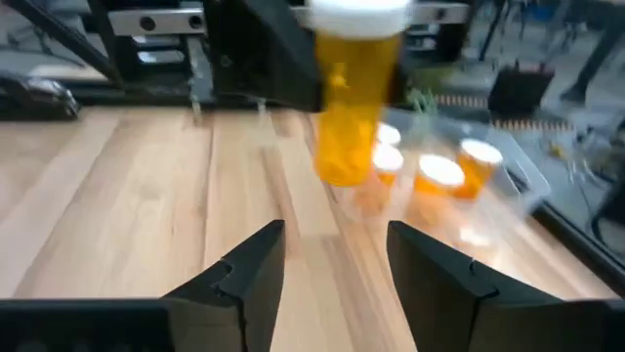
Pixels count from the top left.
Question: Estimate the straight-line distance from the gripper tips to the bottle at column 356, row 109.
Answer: Around 4.2 cm.

